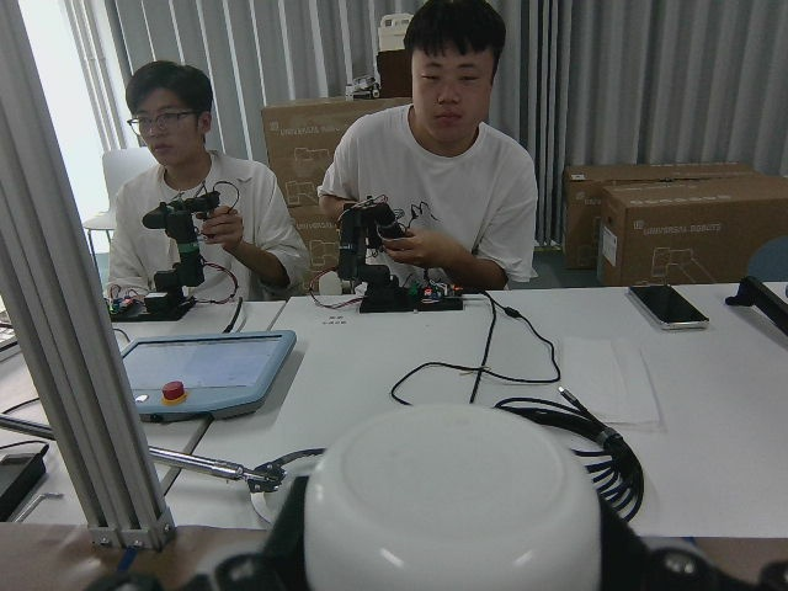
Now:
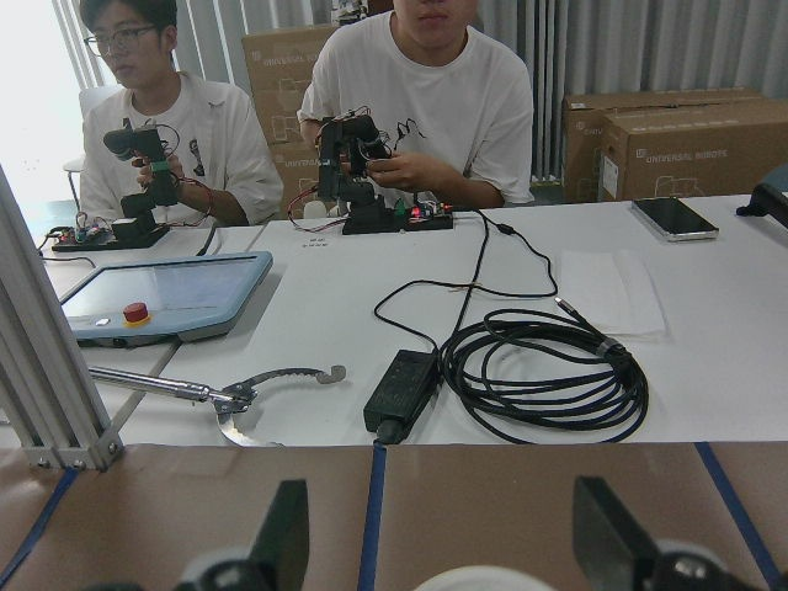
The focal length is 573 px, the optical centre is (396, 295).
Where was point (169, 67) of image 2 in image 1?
[202, 146]
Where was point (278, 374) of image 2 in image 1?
[305, 454]
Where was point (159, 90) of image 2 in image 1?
[191, 167]
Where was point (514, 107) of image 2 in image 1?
[519, 195]
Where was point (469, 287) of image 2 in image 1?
[479, 371]
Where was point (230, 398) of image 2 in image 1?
[262, 477]
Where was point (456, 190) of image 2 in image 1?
[464, 267]
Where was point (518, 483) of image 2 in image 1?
hidden
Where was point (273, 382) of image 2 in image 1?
[300, 461]
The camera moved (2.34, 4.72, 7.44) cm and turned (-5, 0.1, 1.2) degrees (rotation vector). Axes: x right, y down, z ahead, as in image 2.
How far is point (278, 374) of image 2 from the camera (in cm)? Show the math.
In image 1: (305, 454)
Lens distortion: small
With the camera's turn undone = (305, 454) rotated by (5, -0.1, -1.2) degrees = (309, 403)
Disparity in x = 309 - 278 = 31 px
Pixels from centre = 309 - 396 = -87 px
Depth = (focal length * move right - pixels from centre * move ahead) / disparity = (573 * 2.34 - (-87) * 7.44) / 31 = (1340.82 - (-647.28)) / 31 = 1988.1 / 31 = 64.1 cm
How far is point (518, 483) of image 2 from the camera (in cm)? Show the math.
In image 1: hidden, so can't triangulate
Depth by eye ≈ 40.5 cm
